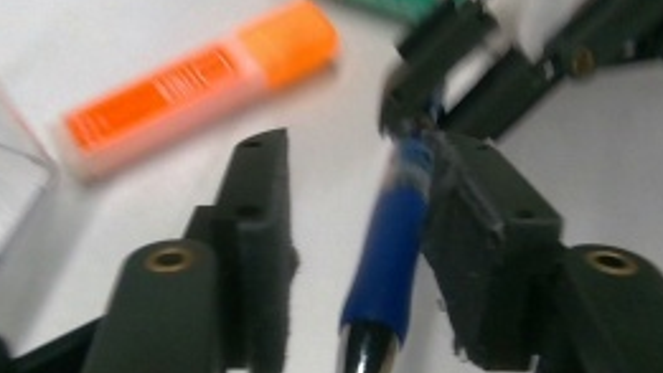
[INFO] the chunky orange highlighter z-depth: 20.6 cm
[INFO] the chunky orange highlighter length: 11.3 cm
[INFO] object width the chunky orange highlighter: 2.6 cm
